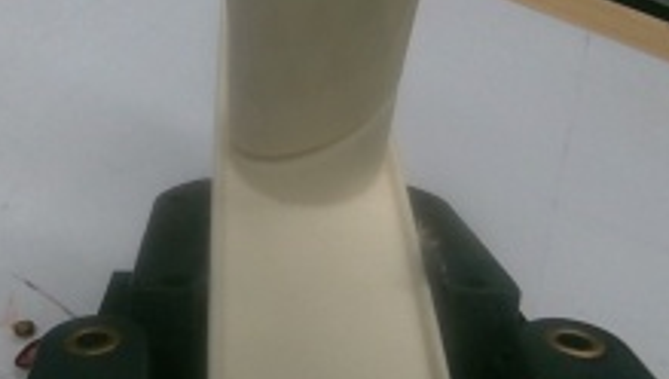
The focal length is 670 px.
Camera-to-pixel (129, 322) range? (in cm)

7.2 cm

Report the depth value at pixel (13, 230). (in cm)

19.1 cm

From pixel (13, 230), how far is pixel (563, 374)? (in cm)

17.1 cm

how far away is pixel (276, 359) from the camera in this shot
(in cm)

7.7 cm

